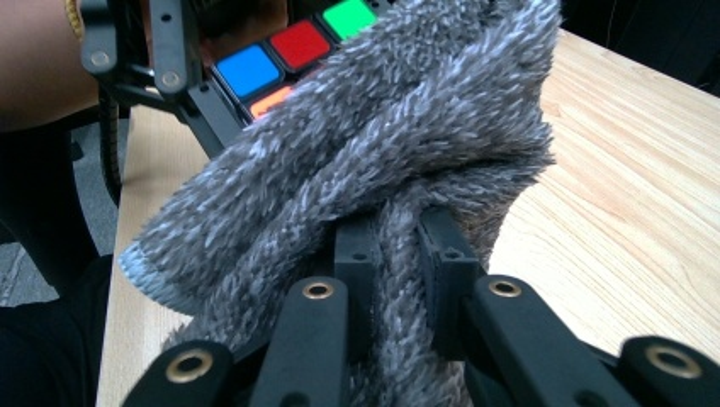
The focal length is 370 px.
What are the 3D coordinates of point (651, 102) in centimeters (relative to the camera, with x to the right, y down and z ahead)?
(31.1, -10.8, 39.1)

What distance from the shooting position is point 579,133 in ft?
1.157

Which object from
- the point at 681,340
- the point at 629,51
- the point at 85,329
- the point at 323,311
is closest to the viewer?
the point at 323,311

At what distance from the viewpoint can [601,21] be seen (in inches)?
48.72

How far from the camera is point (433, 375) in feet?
0.250

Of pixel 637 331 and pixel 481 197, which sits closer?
pixel 481 197

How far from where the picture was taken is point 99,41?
0.109 m

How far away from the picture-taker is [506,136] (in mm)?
87

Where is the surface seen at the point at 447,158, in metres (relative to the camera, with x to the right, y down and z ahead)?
(0.021, -0.010, 0.086)

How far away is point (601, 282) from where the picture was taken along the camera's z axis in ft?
0.769

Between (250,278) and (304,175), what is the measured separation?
0.99 inches

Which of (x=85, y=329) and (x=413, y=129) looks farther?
(x=85, y=329)

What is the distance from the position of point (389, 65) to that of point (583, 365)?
66 millimetres

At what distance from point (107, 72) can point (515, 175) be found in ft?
0.390

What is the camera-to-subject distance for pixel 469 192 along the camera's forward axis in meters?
0.092

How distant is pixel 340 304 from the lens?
0.205ft

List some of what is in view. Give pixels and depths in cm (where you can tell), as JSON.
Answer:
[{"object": "fuzzy grey cloth", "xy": [374, 160]}, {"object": "colourful puzzle cube", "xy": [284, 51], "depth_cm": 12.5}]

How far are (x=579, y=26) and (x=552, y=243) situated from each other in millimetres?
1355
